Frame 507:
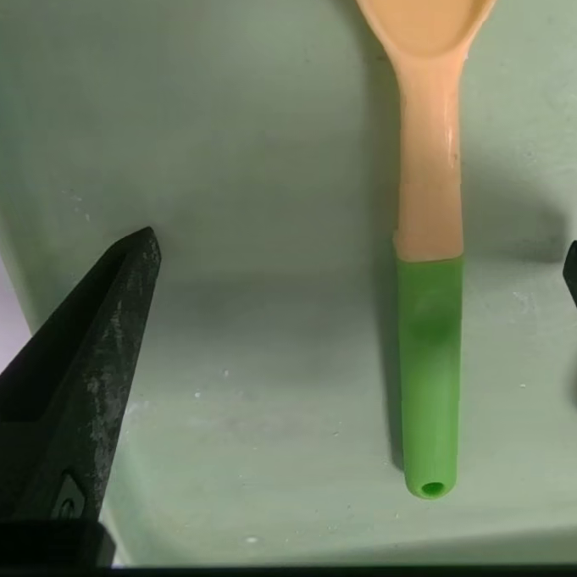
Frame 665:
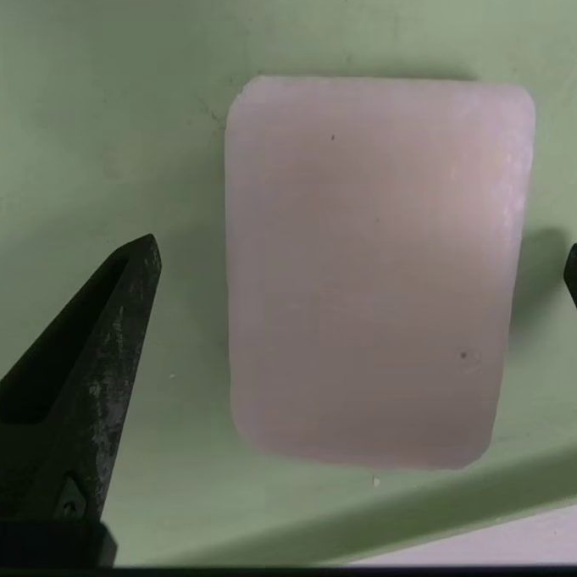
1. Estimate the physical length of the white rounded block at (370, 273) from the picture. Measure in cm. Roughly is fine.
approx. 8 cm
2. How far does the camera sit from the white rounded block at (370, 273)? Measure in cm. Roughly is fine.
approx. 11 cm
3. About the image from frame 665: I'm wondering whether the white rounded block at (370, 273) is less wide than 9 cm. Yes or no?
yes
